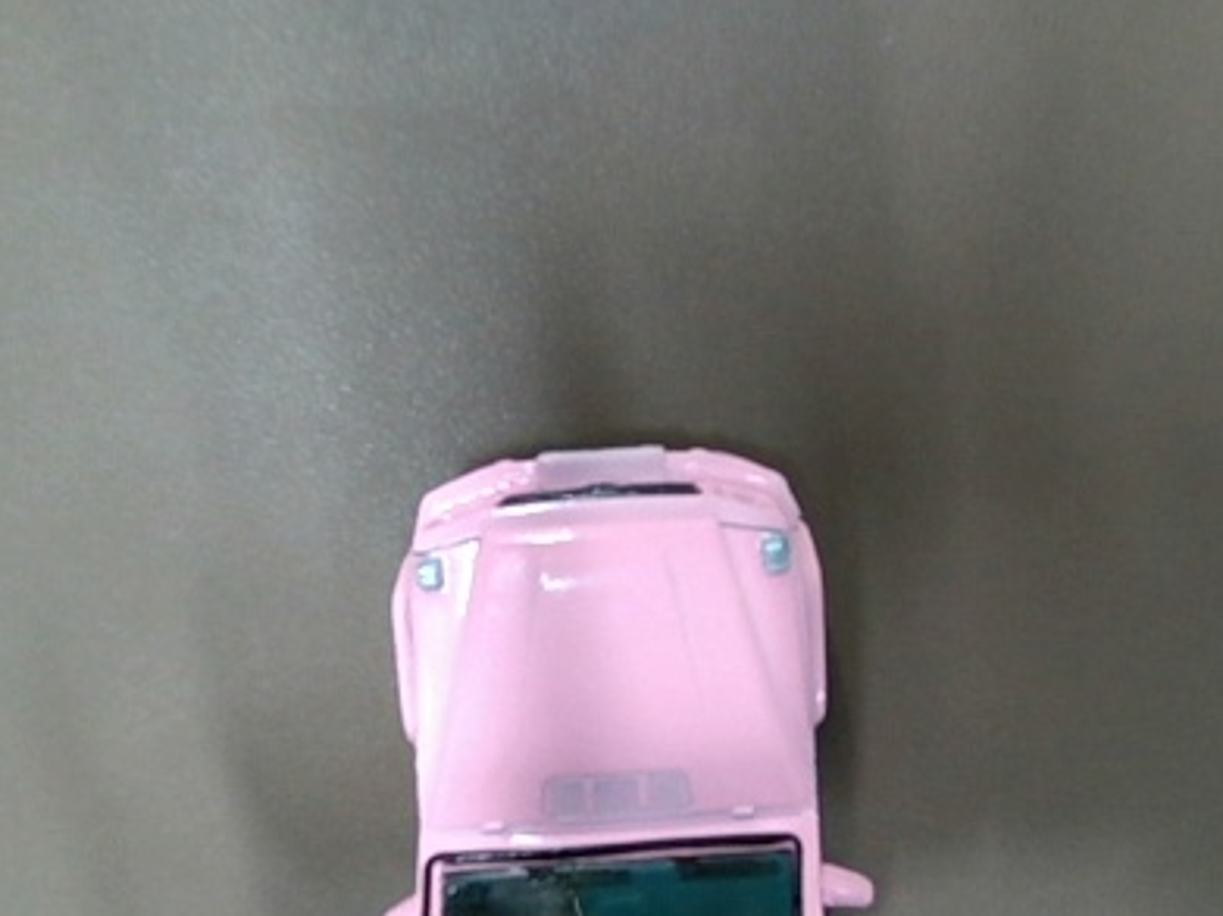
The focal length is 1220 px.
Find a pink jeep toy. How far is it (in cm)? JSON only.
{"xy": [608, 611], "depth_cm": 13.4}
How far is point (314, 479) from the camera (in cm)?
15.8
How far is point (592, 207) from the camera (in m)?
0.154
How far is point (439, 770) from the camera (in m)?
0.134
